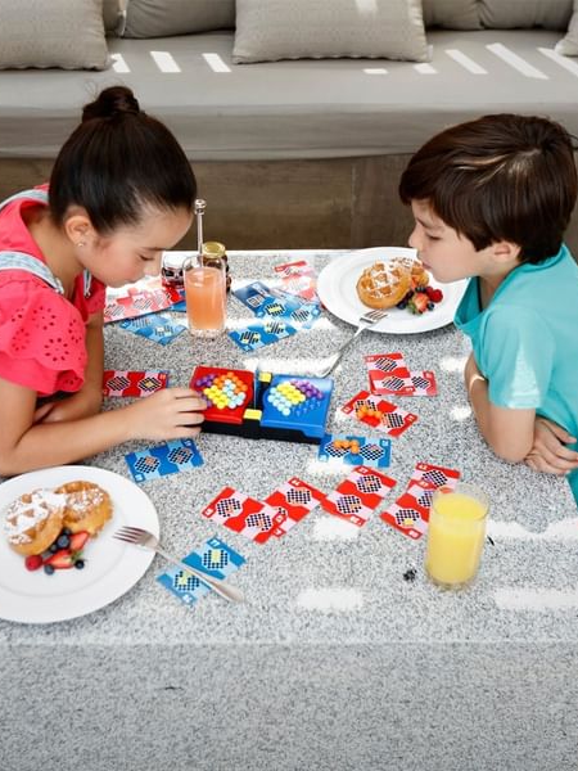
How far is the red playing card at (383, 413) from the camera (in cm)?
138.8
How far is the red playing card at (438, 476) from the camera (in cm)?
128.0
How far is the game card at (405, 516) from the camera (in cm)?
121.8
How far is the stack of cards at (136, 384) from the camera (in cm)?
147.3
